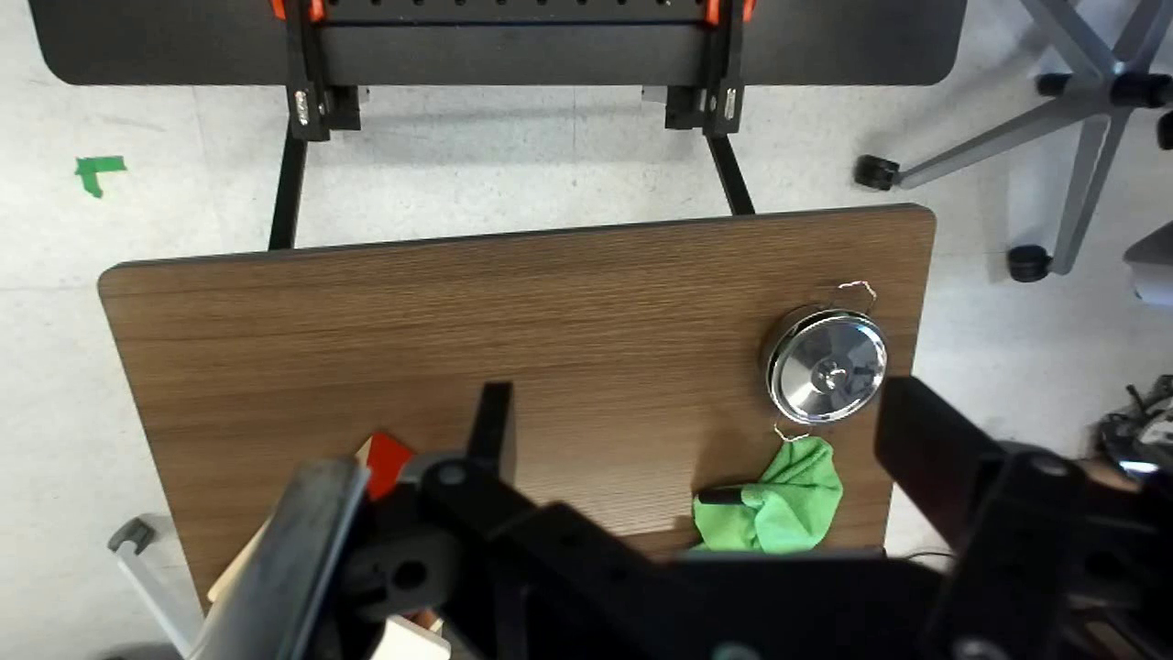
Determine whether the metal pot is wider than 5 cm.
Yes.
